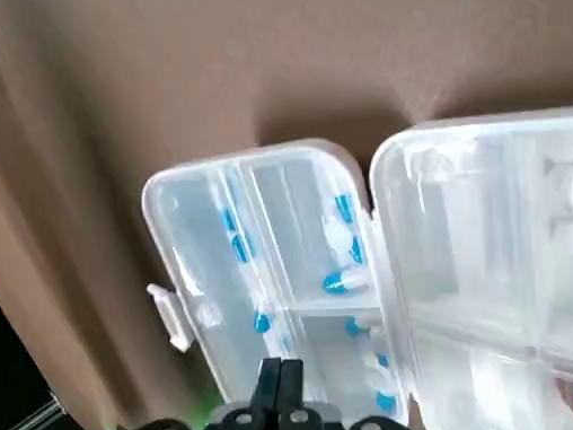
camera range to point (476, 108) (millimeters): 103
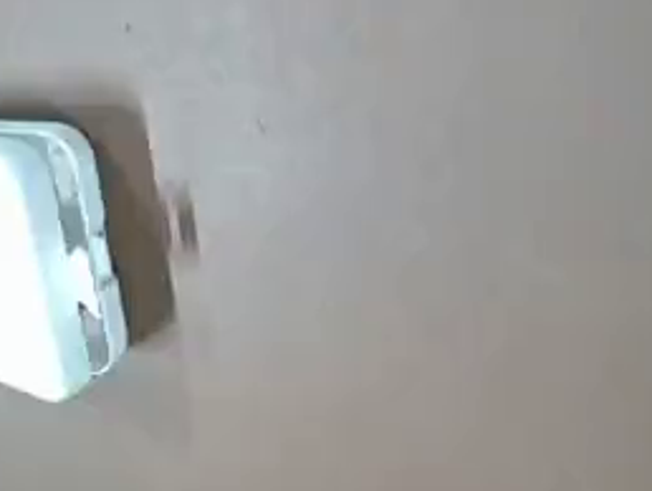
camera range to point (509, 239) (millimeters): 332
